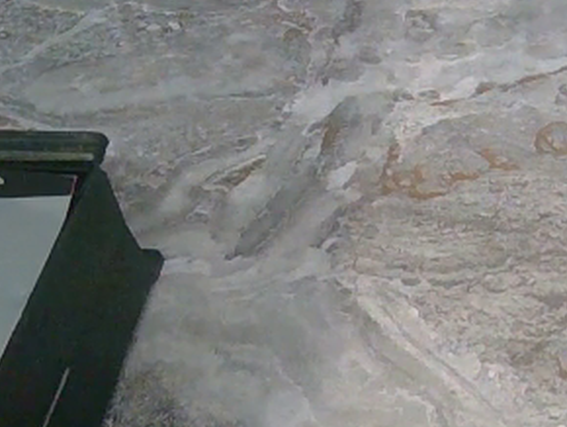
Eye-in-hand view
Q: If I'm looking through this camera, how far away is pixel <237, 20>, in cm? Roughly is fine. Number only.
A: 28
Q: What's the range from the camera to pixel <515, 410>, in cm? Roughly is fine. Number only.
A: 16
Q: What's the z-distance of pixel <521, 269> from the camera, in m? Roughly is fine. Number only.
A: 0.18
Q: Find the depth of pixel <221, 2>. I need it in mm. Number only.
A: 288
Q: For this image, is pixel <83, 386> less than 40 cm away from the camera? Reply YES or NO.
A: YES.
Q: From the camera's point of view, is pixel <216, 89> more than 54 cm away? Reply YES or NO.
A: NO.
